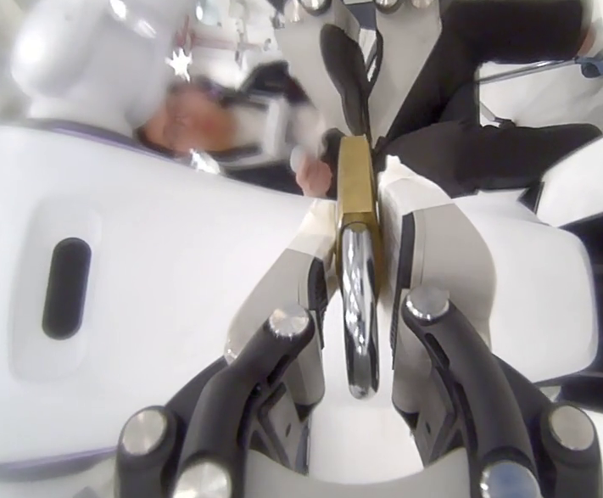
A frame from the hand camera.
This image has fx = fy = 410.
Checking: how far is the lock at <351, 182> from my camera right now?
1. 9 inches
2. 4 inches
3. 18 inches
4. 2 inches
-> 2
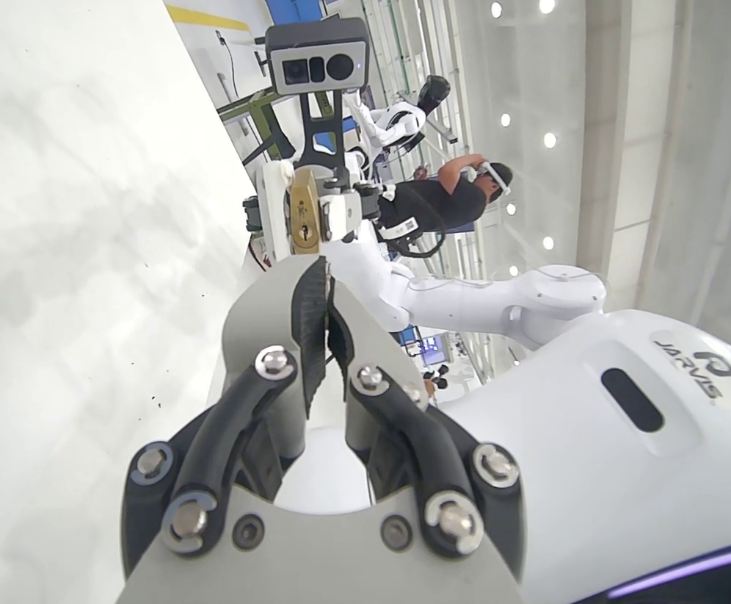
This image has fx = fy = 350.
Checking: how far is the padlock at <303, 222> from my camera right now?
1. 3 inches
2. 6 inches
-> 2
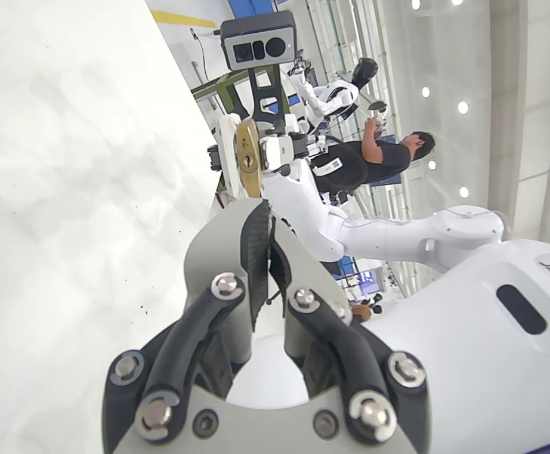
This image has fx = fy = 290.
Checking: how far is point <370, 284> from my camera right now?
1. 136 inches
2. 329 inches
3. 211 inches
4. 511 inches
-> 3
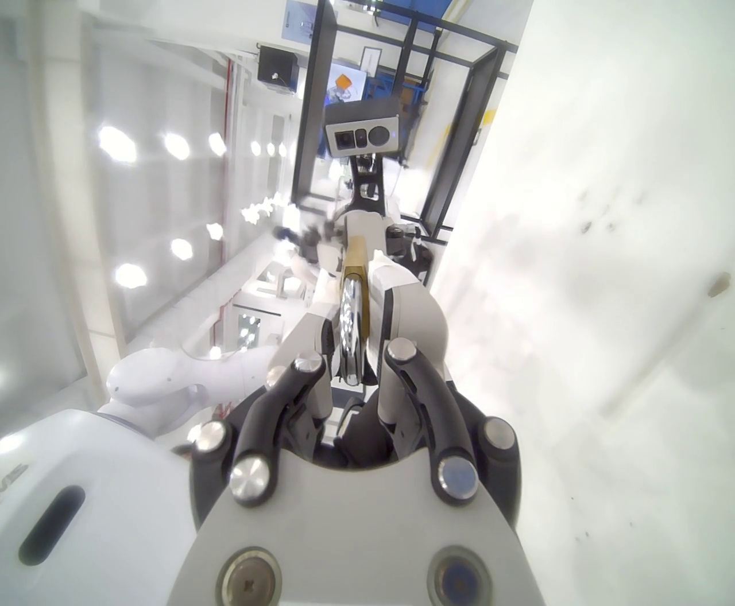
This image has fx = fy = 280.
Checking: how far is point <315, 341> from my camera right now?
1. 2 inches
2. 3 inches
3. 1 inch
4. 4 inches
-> 4
